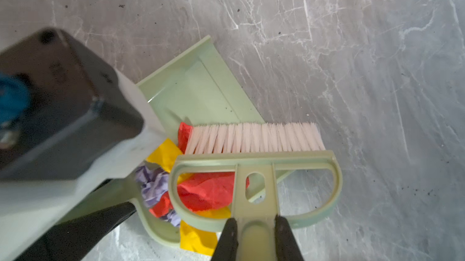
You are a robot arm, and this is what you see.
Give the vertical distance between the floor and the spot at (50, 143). 12.8 centimetres
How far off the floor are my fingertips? 8.0 centimetres
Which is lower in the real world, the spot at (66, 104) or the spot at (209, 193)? the spot at (209, 193)
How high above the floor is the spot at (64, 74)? 12.7 centimetres
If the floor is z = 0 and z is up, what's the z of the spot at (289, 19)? 0.0 centimetres
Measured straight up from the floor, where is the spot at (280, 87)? 0.0 centimetres
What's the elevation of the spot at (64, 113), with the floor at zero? 12.8 centimetres
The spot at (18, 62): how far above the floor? 12.7 centimetres
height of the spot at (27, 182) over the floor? 12.3 centimetres
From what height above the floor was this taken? 18.1 centimetres
